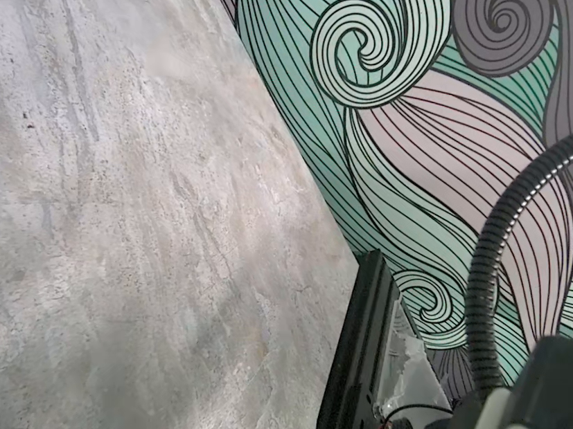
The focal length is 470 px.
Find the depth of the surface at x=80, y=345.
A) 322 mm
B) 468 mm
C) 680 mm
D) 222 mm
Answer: D
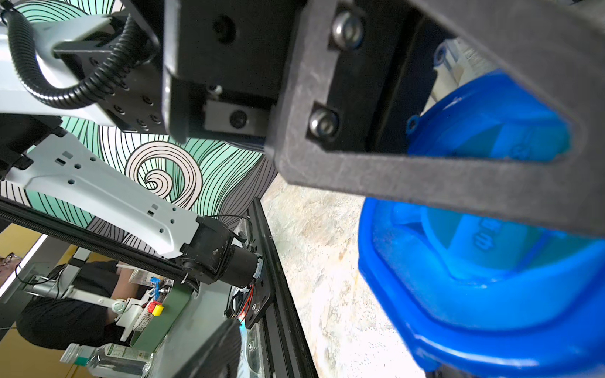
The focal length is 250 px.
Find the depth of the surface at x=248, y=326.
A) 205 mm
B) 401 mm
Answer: B
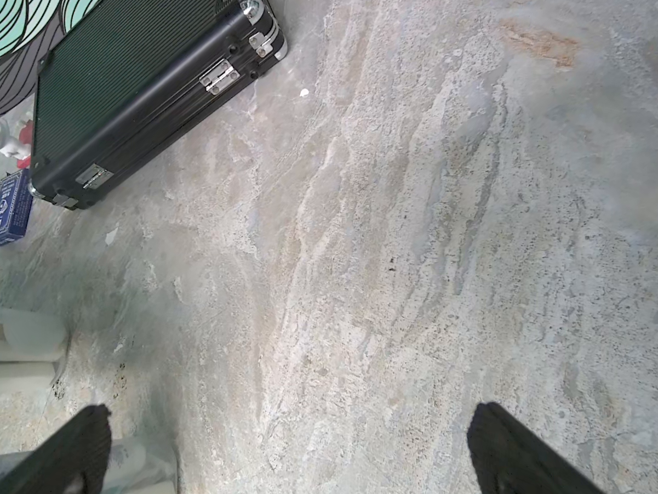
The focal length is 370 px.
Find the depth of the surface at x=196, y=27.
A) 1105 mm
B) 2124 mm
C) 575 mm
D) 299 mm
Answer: D
